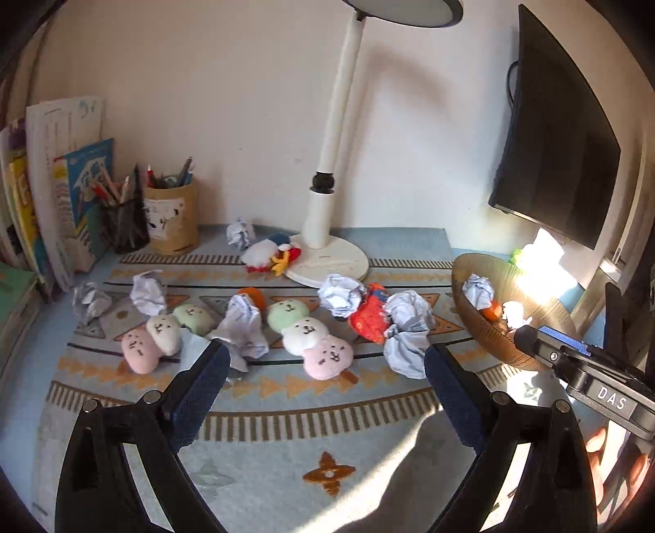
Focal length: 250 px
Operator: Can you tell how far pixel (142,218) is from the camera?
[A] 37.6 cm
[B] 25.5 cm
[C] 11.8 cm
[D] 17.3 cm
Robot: A
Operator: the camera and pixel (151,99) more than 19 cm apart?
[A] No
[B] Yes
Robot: B
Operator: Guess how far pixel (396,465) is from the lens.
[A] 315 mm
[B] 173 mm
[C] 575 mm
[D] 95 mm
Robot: B
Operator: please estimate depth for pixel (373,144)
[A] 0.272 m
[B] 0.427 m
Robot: B
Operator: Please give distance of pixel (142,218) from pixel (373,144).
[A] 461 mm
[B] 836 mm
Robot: A
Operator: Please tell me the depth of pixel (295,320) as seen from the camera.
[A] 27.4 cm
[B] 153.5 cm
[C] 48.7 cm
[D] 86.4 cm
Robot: A
